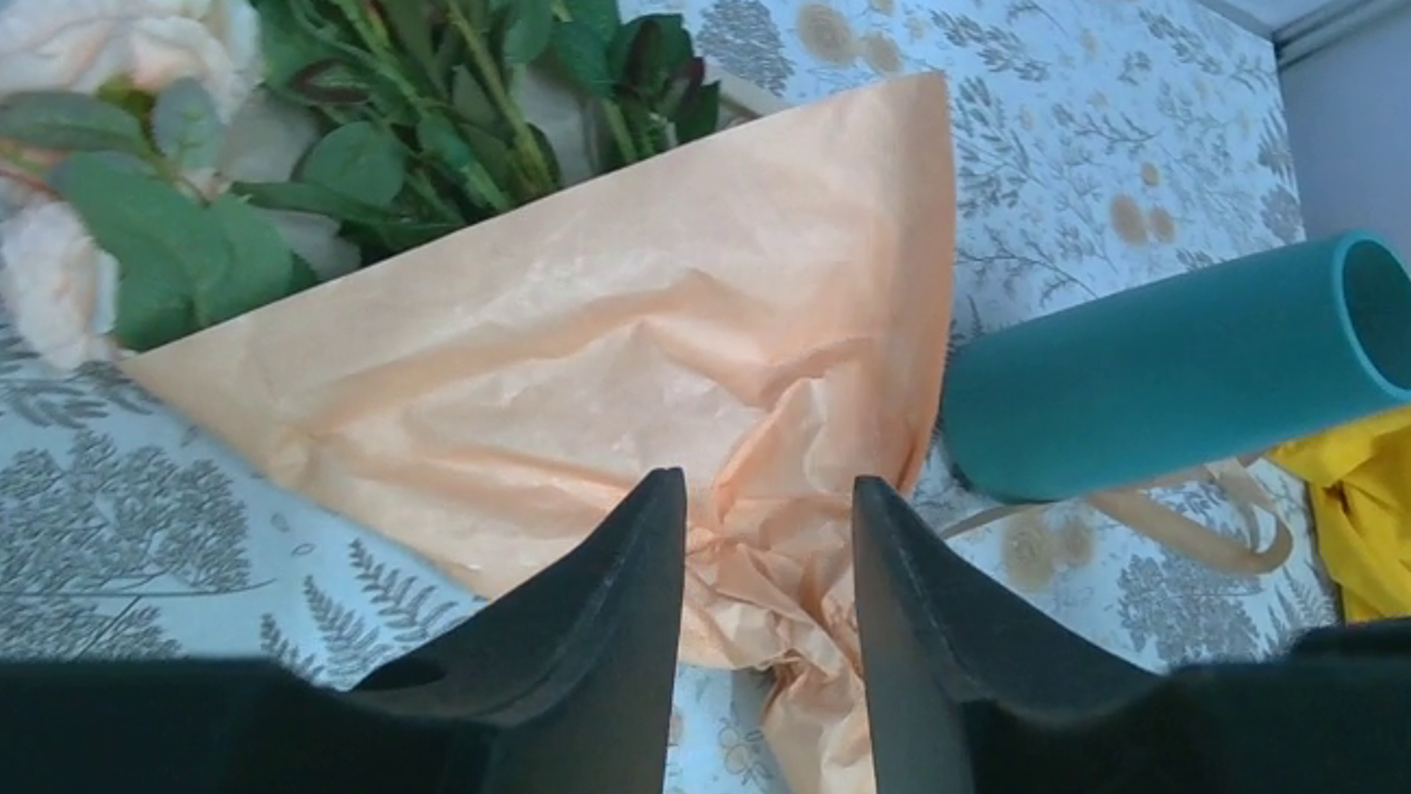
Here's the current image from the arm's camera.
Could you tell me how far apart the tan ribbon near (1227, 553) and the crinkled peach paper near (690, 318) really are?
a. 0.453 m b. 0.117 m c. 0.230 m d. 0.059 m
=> a.
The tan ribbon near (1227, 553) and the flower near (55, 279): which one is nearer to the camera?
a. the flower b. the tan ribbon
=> a.
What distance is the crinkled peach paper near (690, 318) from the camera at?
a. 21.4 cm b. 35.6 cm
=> b.
